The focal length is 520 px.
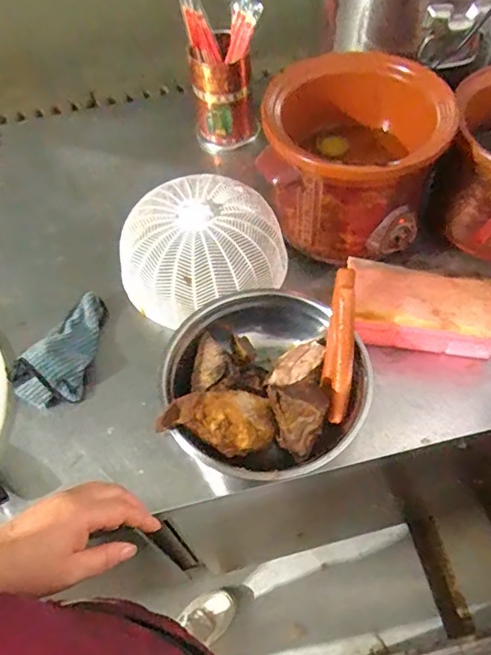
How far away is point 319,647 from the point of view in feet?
3.952

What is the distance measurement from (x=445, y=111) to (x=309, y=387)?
37.4 cm

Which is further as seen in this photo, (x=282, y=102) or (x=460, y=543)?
(x=460, y=543)

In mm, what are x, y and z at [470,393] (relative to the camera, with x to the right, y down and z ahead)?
(293, 86, 666)

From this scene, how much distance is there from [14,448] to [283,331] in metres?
0.368

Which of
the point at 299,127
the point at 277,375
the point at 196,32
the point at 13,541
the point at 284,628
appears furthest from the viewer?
the point at 284,628

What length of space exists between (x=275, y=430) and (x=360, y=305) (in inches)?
7.41

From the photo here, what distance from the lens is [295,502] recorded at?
789 millimetres

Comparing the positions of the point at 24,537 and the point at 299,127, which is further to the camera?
the point at 299,127

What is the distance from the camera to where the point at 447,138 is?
2.011 ft

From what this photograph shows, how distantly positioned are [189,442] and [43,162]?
0.665 meters

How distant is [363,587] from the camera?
4.173ft

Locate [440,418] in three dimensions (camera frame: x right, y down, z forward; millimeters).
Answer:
(243, 114, 639)

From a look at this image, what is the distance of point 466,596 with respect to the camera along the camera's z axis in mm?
1265

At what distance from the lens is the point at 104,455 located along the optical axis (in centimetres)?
63.4

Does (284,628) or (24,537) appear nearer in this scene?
(24,537)

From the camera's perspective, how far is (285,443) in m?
0.599

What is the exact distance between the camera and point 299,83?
2.300 feet

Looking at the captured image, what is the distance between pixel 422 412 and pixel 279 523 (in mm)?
354

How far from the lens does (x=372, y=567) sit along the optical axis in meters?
1.294

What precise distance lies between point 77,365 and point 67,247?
0.253 metres

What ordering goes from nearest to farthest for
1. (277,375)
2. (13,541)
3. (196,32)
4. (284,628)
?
(13,541), (277,375), (196,32), (284,628)

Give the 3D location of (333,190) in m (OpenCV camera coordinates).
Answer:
(0.110, -0.170, 0.642)
